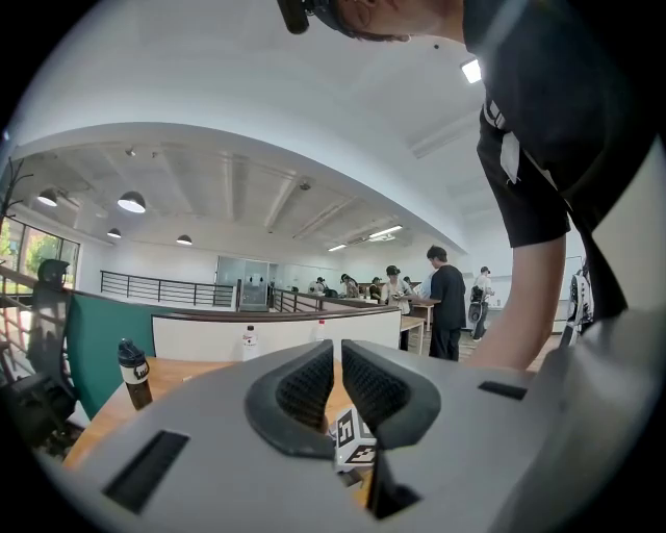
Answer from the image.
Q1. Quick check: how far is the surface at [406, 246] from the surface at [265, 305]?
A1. Approximately 19.4 feet.

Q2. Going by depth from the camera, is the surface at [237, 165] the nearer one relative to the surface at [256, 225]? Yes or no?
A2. Yes.

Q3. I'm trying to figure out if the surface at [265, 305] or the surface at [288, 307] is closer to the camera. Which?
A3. The surface at [288, 307].

